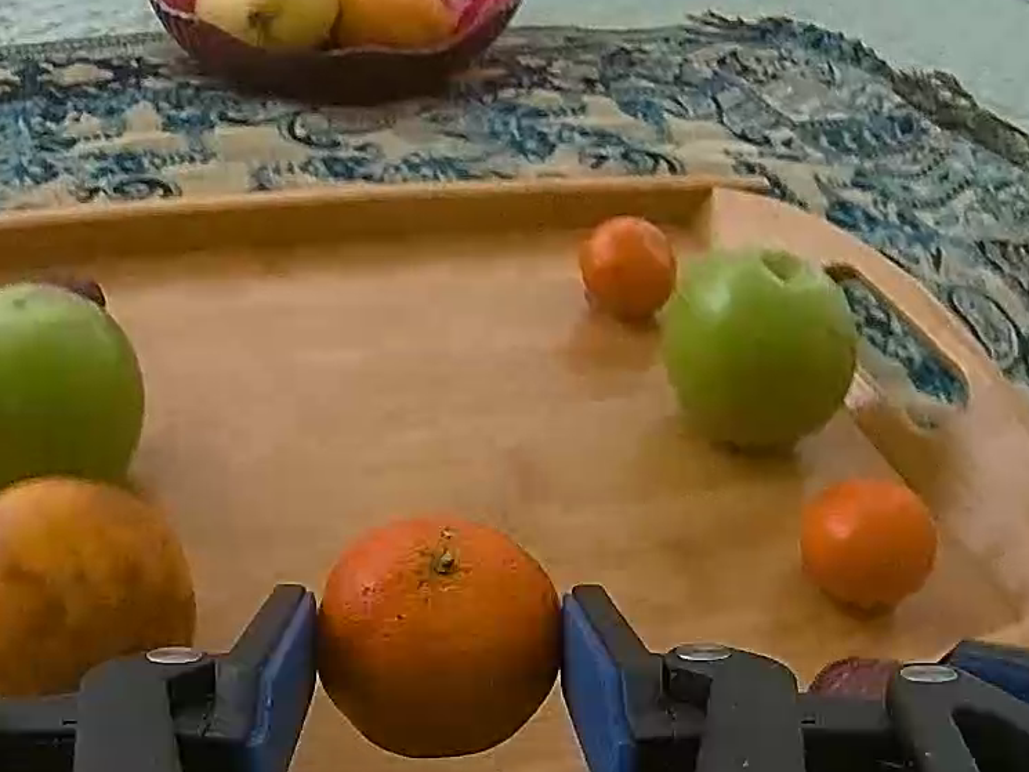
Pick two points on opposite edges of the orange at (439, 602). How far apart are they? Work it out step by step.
Physical size ~ 3.6 cm
Endpoints: (439, 517), (439, 758)
Apparent size = 758 - 517 = 241 px
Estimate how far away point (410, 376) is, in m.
0.315
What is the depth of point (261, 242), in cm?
36.9
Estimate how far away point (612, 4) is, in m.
0.745
